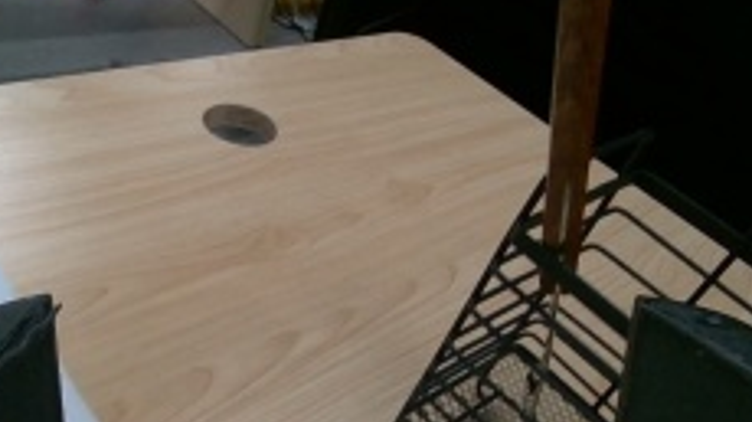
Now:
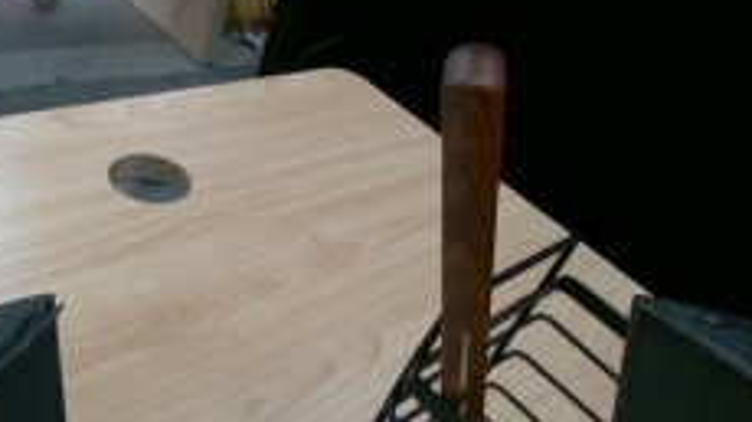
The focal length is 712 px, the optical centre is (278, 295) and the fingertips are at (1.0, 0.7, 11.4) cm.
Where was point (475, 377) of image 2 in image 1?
[573, 231]
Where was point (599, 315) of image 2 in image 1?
[677, 210]
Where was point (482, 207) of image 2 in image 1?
[590, 65]
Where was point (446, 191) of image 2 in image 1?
[562, 53]
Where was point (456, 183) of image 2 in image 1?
[571, 44]
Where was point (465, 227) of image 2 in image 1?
[576, 82]
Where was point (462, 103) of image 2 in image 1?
out of view
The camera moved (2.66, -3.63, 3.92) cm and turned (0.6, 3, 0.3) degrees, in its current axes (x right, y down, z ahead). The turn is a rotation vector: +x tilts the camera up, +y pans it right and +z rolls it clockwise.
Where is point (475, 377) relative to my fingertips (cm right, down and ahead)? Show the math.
Match in image 1: (573, 231)
Lens distortion: small
Without the rotation = (573, 231) rotated by (-0.6, -3, -0.3) degrees = (530, 238)
Parallax in y = 238 - 377 = -139 px
Pixels from centre = 238 - 295 = -57 px
Depth = (focal length × move down - pixels from centre × move ahead) / parallax = (712 × (-3.63) - (-57) × 3.92) / (-139) = (-2584.56 - (-223.44)) / (-139) = -2361.12 / (-139) = 17.0 cm
Right of the camera = (x - centre x) × depth / focal length = (475 - 278) × 17.0 / 712 = 4.7 cm
Down from the camera = (y - centre y) × depth / focal length = (377 - 295) × 17.0 / 712 = 2.0 cm
From the fingertips = (right, down, depth) - fingertips = (4.7, 2.0, 17.0) - (1.0, 0.7, 11.4) = (3.7, 1.3, 5.6) cm
If I closed now, would that point be between the fingertips? no
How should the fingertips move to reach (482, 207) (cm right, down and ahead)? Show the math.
Match in image 1: (590, 65)
Lens distortion: small
Without the rotation = (590, 65) rotated by (-0.6, -3, -0.3) degrees = (544, 76)
Parallax in y = 76 - 207 = -131 px
Pixels from centre = 76 - 295 = -219 px
Depth = (focal length × move down - pixels from centre × move ahead) / parallax = (712 × (-3.63) - (-219) × 3.92) / (-131) = (-2584.56 - (-858.48)) / (-131) = -1726.08 / (-131) = 13.2 cm
Right of the camera = (x - centre x) × depth / focal length = (482 - 278) × 13.2 / 712 = 3.8 cm
Down from the camera = (y - centre y) × depth / focal length = (207 - 295) × 13.2 / 712 = -1.6 cm
From the fingertips = (right, down, depth) - fingertips = (3.8, -1.6, 13.2) - (1.0, 0.7, 11.4) = (2.8, -2.3, 1.8) cm
If I closed now, would that point be between the fingertips? no
